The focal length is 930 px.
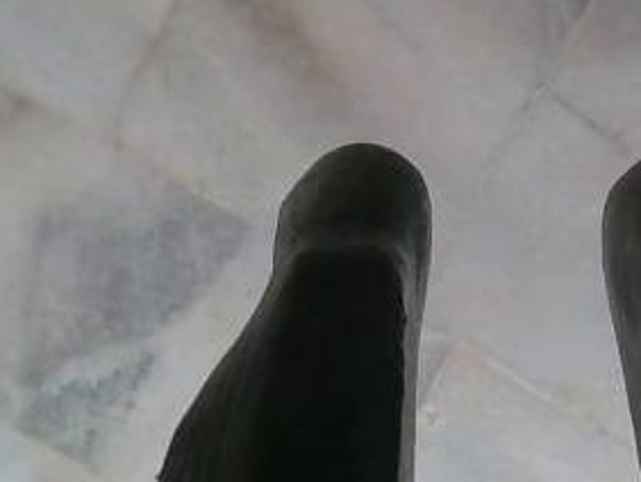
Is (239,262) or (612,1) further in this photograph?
(239,262)

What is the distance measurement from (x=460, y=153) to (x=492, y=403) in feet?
0.60

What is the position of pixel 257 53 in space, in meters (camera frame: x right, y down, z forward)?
(-0.046, -0.140, 0.696)

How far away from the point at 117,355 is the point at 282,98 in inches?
9.73

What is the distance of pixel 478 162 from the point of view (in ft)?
2.14

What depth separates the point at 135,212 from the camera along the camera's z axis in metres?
0.75

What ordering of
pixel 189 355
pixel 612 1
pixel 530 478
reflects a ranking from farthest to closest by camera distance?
pixel 189 355, pixel 530 478, pixel 612 1

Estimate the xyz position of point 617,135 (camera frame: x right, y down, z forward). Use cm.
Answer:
(20.4, -7.2, 61.8)

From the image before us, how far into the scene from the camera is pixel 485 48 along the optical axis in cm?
64.0

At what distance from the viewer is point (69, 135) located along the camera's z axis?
0.76m

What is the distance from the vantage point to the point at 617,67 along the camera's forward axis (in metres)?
0.61

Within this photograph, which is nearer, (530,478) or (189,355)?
(530,478)

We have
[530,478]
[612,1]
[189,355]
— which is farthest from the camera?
[189,355]

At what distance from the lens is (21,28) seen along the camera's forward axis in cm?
76.3

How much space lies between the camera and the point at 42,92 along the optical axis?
2.507 ft

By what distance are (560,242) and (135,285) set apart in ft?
1.09

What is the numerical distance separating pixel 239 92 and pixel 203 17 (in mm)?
64

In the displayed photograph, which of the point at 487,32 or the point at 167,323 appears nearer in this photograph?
the point at 487,32

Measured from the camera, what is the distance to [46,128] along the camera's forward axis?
0.77m

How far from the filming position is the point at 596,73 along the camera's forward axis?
617 millimetres

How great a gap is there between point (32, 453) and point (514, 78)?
496 mm

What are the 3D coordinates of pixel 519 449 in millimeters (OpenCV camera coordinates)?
(144, 151, 676)

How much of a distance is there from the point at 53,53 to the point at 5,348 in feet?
0.80
